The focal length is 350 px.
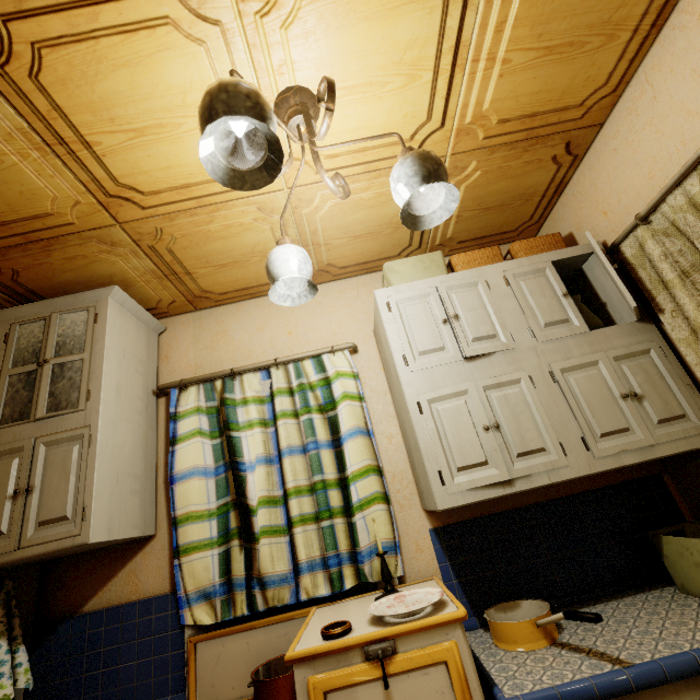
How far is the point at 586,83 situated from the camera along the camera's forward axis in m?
1.59

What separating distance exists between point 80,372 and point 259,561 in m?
1.31

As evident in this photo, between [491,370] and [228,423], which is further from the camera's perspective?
[228,423]

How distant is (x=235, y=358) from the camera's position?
2.32 metres

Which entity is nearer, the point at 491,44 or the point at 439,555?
the point at 491,44

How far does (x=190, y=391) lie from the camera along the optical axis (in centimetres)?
217

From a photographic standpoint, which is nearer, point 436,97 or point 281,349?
point 436,97

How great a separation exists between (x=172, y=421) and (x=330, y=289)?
132cm

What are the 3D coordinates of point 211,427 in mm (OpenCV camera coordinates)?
(-832, 463, 2104)

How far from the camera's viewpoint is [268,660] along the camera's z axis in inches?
62.0

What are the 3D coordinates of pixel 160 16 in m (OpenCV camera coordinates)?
(-0.59, -1.04, 1.09)

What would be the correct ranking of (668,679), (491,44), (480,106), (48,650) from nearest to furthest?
(668,679), (491,44), (480,106), (48,650)

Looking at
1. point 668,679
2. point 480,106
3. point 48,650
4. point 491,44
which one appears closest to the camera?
point 668,679

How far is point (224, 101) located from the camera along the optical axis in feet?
2.71

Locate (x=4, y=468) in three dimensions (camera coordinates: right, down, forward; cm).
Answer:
(-157, 54, 159)

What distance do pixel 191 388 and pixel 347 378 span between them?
0.97 meters

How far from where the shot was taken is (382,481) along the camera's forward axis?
189cm

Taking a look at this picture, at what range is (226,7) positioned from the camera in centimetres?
110

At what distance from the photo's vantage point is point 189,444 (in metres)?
2.02

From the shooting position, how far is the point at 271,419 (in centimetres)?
211

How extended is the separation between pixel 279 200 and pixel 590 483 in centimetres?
223

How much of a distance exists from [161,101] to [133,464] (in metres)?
1.68

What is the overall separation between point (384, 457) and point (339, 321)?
937 mm
